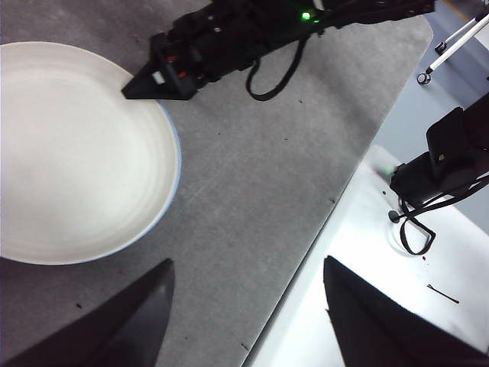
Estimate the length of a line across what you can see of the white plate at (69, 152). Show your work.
Actual size ≈ 18.7 cm
Edge pixels: (90, 52), (90, 261)
Size in pixels = 261 − 52 = 209 px
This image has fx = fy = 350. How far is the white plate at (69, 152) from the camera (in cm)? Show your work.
Distance from the camera = focal length × actual size ÷ size in pixels = 350 × 18.7 ÷ 209 = 31.3 cm
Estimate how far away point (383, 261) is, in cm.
45.9
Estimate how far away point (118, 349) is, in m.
0.081
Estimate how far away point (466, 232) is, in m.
0.553
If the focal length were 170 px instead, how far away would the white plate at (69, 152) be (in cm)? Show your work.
Distance from the camera = focal length × actual size ÷ size in pixels = 170 × 18.7 ÷ 209 = 15.2 cm
